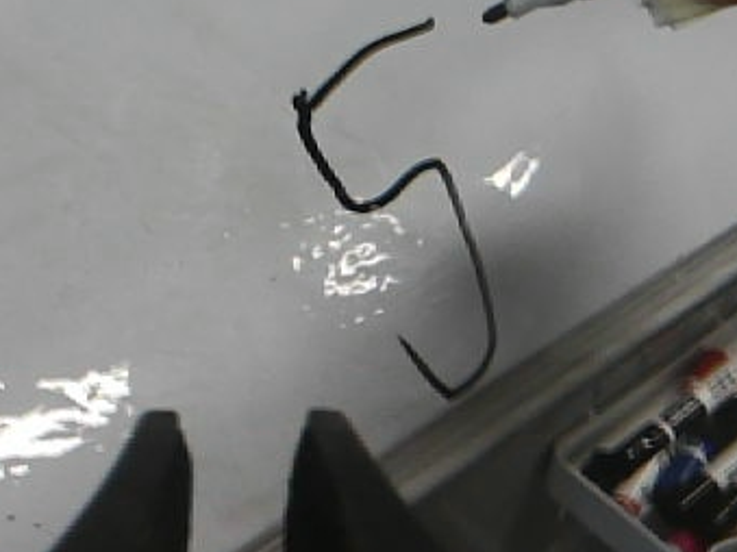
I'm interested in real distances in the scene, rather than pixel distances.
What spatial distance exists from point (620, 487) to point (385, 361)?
9.47 inches

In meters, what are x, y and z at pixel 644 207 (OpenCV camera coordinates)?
(0.109, -0.028, 0.445)

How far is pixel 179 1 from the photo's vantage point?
0.337 metres

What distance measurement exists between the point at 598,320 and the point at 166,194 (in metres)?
0.179

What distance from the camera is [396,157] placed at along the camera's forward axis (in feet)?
1.241

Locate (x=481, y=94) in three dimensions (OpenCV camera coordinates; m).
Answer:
(0.042, -0.068, 0.406)

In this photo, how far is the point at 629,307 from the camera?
1.404 ft

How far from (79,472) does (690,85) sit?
0.312 metres

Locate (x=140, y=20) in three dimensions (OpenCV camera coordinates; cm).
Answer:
(-7.2, -8.0, 32.8)

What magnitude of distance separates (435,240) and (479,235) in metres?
0.020

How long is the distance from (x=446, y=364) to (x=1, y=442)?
15.5 centimetres

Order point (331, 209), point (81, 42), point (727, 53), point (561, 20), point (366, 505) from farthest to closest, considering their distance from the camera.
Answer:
point (727, 53) > point (561, 20) > point (331, 209) > point (81, 42) > point (366, 505)

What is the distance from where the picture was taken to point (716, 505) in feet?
1.795

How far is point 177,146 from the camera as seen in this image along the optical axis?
329mm

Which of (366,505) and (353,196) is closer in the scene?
(366,505)

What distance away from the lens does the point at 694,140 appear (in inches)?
18.48

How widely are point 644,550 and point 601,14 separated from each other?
0.827 ft

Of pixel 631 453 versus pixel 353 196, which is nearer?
pixel 353 196

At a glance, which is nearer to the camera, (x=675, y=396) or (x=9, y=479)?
(x=9, y=479)

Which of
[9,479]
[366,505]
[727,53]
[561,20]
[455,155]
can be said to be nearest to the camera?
[366,505]

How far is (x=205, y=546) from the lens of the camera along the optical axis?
0.316m

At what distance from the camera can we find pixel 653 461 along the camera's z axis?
572mm

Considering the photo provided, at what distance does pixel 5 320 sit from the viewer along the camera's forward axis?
0.953 feet
